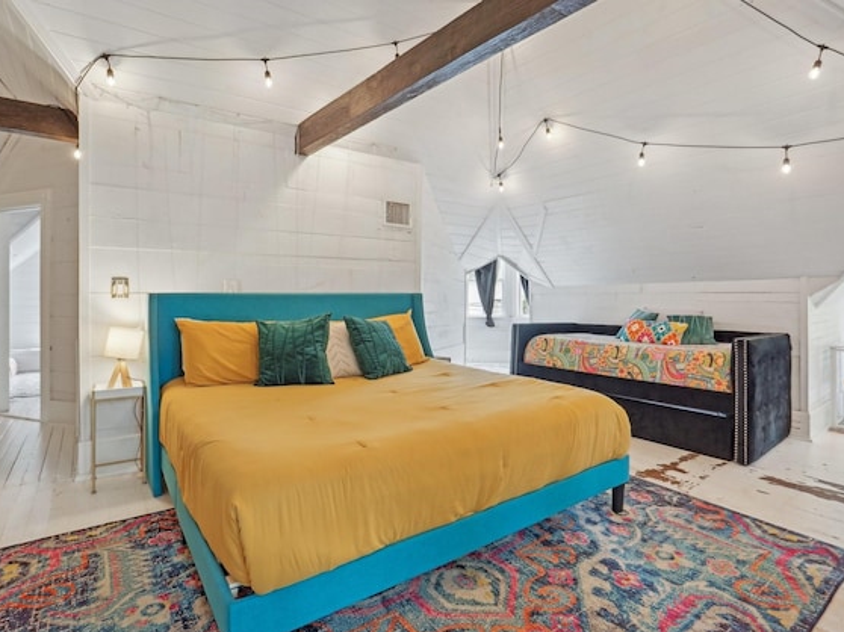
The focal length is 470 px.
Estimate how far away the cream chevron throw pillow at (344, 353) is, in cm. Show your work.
Endpoints: (330, 321), (348, 377)
Physical size: about 39.2 cm
Apparent size = sqrt((348 - 330)^2 + (377 - 321)^2) = 59 px
Depth = focal length * physical size / apparent size = 470 * 39.2 / 59 = 312.3 cm
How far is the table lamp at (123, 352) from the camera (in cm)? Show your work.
Endpoints: (126, 326), (120, 388)
Physical size: about 37.3 cm
Apparent size = sqrt((126 - 120)^2 + (388 - 326)^2) = 62 px
Depth = focal length * physical size / apparent size = 470 * 37.3 / 62 = 282.8 cm
